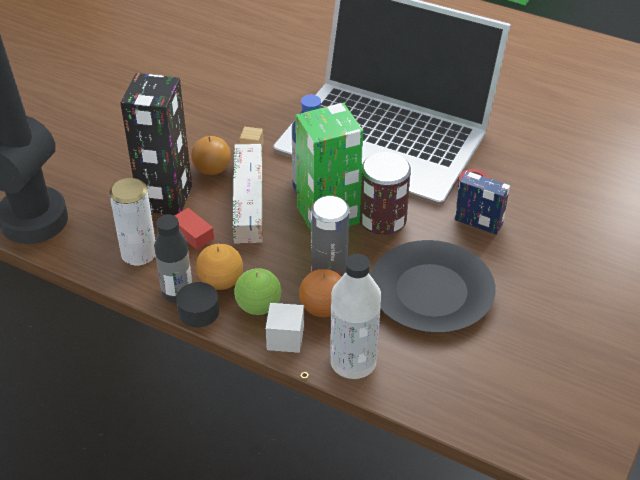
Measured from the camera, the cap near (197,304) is 1.40 metres away.
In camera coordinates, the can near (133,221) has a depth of 1.43 metres.
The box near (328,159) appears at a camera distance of 1.45 metres.
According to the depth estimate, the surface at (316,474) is 2.29 metres from the camera.
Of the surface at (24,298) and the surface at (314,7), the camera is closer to the surface at (314,7).
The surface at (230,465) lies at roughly 2.31 metres from the camera.
